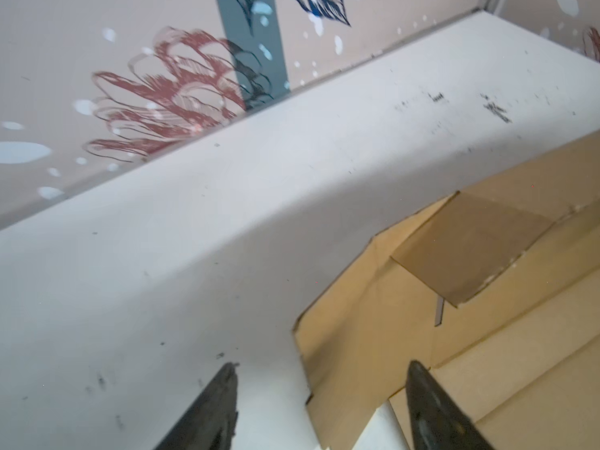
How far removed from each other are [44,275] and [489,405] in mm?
430

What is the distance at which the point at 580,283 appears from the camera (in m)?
0.26

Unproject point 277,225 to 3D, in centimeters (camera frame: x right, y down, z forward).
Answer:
(-2.6, 0.1, 31.7)

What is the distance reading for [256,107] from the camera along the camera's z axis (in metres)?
0.46

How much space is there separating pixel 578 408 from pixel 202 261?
0.35 m

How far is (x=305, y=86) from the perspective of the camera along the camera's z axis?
481 mm

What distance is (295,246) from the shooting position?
0.990 ft

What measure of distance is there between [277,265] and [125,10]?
1.005ft

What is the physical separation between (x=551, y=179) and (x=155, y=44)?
408mm

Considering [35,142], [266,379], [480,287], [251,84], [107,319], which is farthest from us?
[251,84]

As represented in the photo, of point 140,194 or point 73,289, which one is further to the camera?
point 140,194

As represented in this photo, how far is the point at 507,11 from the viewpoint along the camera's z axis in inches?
23.82

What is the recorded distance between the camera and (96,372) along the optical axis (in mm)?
249

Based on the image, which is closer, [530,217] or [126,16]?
[530,217]

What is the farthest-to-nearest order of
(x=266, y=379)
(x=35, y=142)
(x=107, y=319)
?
(x=35, y=142) → (x=107, y=319) → (x=266, y=379)

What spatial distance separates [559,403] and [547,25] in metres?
0.74

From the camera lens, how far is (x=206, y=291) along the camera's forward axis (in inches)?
11.05

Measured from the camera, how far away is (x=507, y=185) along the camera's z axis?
126mm

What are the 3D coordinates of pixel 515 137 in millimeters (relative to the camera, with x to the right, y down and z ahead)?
(319, -121, 376)

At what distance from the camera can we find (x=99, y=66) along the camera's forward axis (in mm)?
321

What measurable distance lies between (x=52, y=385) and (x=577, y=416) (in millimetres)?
429

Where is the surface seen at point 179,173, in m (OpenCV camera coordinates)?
(-0.155, -0.062, 0.363)

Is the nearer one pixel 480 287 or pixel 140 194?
pixel 480 287
